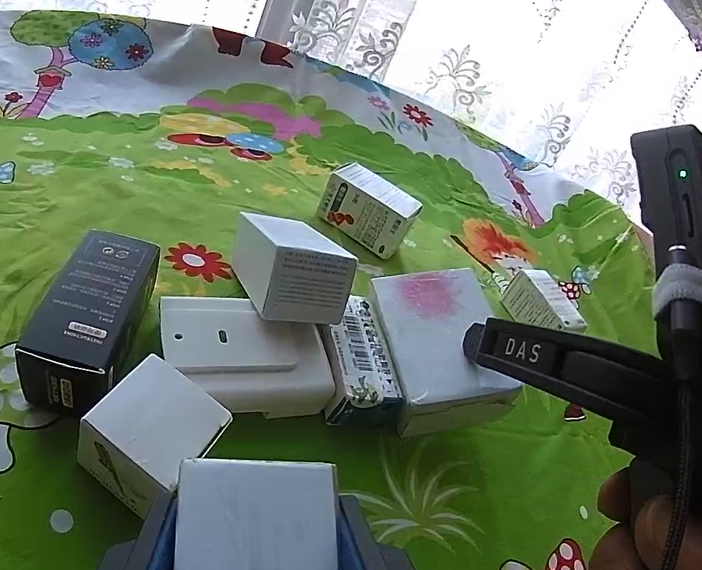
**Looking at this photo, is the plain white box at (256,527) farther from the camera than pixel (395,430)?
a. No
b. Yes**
a.

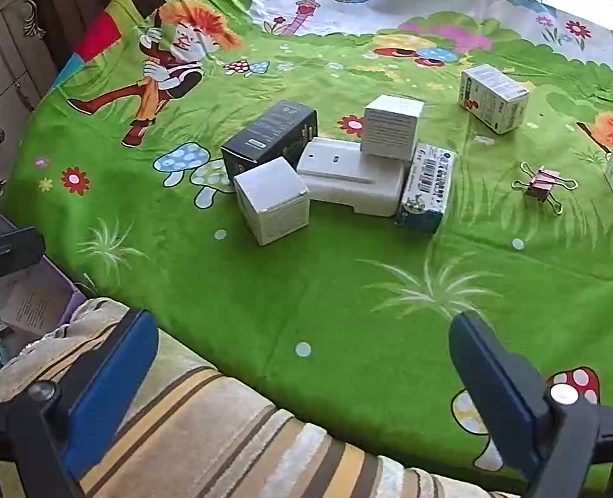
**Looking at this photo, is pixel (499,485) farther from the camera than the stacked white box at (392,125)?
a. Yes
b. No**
b.

